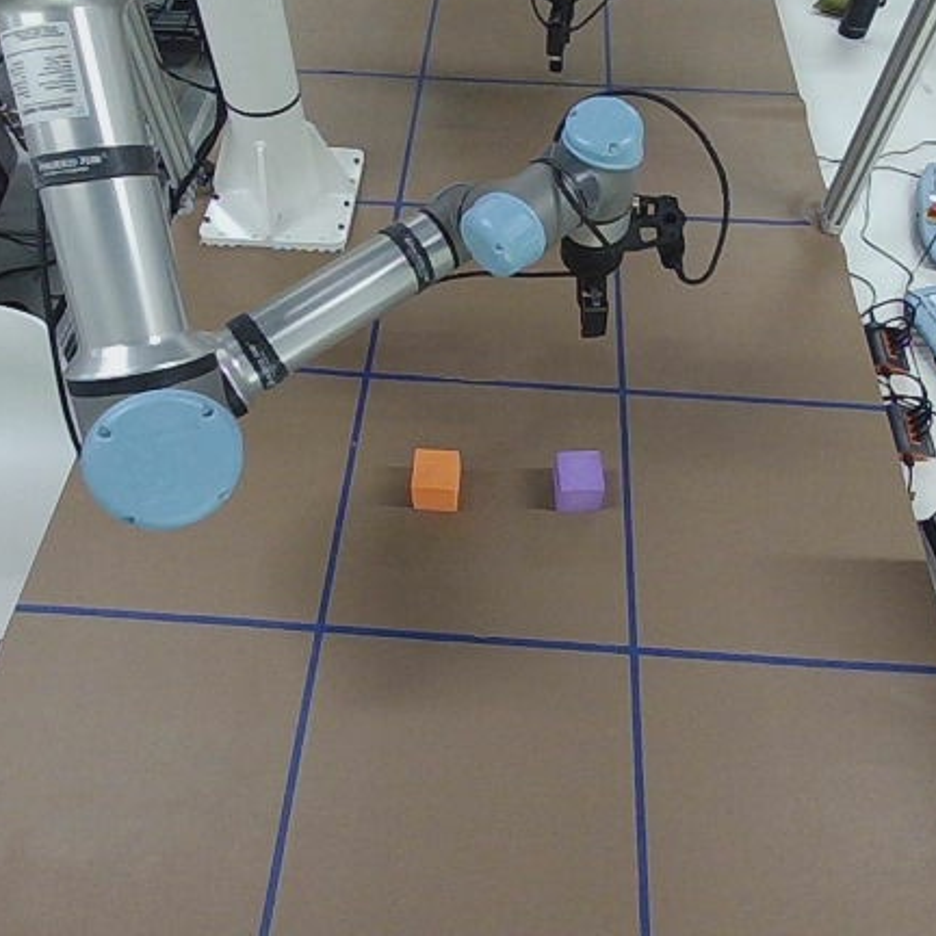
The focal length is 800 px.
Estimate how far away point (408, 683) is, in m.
0.981
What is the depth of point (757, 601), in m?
1.042
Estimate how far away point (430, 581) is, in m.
1.058
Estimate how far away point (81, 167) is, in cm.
56.9
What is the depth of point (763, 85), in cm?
169.9
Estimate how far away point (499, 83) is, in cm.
170.2
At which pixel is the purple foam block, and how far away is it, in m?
(579, 473), 1.082 m
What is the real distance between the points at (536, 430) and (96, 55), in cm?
77.7
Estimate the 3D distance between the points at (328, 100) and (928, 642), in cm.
142.5
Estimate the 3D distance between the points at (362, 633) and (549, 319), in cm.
58.7
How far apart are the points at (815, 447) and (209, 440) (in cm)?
90.4
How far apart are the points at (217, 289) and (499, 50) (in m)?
0.871
